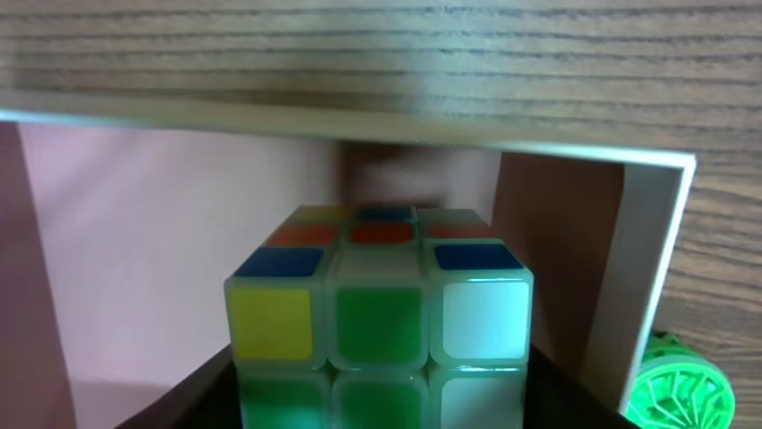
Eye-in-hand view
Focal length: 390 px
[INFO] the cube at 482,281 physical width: 0.018 meters
